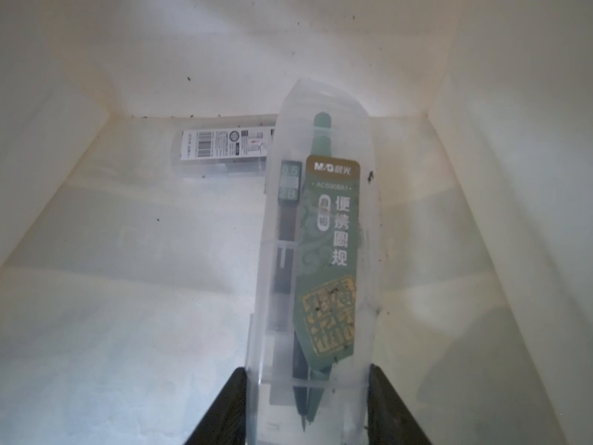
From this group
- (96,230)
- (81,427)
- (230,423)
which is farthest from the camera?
(96,230)

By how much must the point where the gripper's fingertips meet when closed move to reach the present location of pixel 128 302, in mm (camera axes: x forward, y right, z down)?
(36, -89, -16)

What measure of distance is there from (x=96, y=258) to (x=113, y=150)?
0.062 metres

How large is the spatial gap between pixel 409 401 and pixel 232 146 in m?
0.166

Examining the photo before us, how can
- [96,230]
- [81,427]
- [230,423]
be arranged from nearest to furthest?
[230,423]
[81,427]
[96,230]

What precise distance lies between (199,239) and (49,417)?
0.323 ft

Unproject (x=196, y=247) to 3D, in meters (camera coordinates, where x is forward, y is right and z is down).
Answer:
(0.135, -0.053, 0.013)

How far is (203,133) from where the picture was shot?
0.154m

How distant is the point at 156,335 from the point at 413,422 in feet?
0.384

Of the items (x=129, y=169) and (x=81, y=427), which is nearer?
(x=81, y=427)

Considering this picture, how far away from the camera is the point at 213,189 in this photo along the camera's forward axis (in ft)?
0.473

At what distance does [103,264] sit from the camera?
0.135 m

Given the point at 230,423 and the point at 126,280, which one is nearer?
the point at 230,423

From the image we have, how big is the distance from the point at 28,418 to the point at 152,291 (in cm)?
7.1

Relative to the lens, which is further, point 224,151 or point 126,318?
point 224,151

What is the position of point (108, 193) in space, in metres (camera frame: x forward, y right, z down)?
(0.148, -0.108, -0.015)

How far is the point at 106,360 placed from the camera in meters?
0.121

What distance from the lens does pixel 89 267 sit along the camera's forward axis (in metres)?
0.135

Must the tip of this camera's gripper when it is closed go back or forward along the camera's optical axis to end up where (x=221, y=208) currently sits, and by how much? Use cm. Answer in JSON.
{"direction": "forward", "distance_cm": 4.8}

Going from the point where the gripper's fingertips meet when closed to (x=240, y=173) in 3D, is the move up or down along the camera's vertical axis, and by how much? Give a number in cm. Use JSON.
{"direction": "up", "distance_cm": 8.0}

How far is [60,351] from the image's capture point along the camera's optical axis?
0.403ft

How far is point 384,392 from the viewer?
2.94 inches

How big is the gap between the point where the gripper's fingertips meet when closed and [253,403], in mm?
26

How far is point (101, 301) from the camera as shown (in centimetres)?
12.9

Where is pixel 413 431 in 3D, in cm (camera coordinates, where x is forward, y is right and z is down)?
(6.0, 3.0, 4.9)

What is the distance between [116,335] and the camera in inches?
4.89
